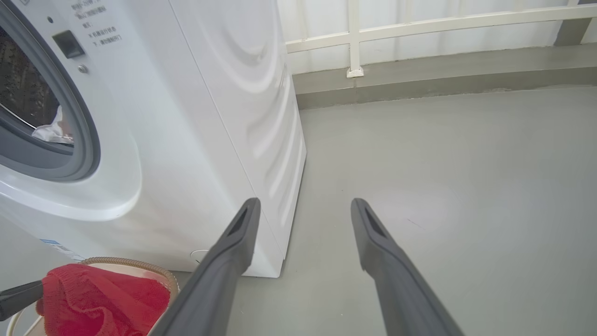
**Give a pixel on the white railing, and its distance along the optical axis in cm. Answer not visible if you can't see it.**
354,42, 96.4 cm

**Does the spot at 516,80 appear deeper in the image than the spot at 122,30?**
Yes

